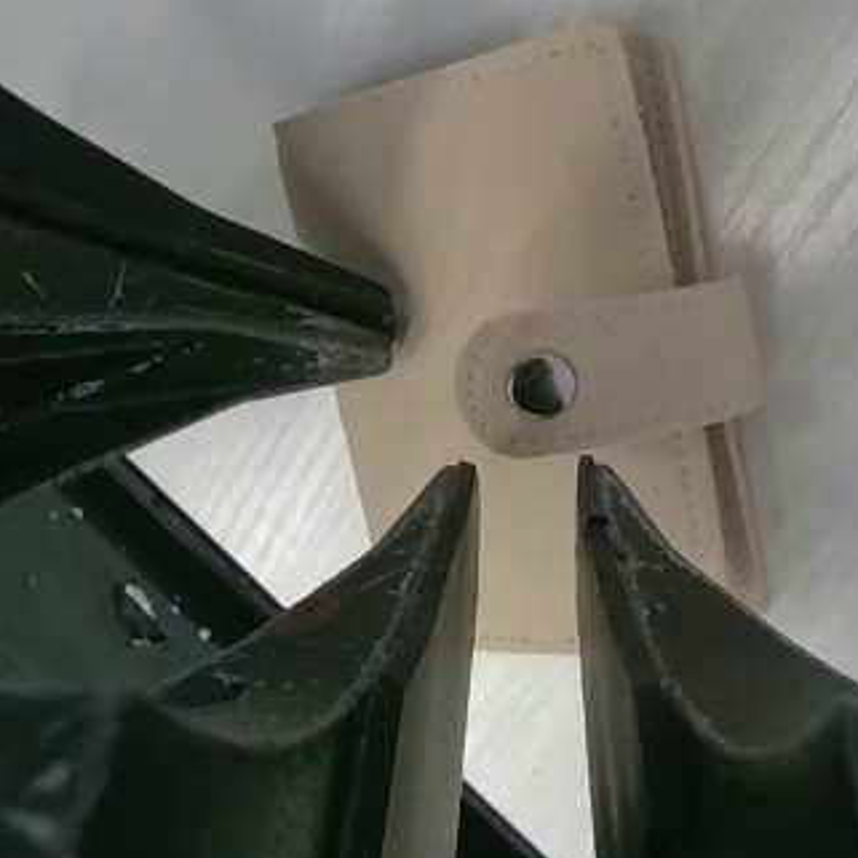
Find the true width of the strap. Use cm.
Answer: 2.0 cm
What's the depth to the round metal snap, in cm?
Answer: 15.3 cm
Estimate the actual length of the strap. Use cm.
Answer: 4.7 cm
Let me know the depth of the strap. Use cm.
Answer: 15.5 cm
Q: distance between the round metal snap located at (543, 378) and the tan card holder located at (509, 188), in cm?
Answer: 3.7 cm
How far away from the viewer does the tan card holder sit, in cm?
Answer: 17.3 cm
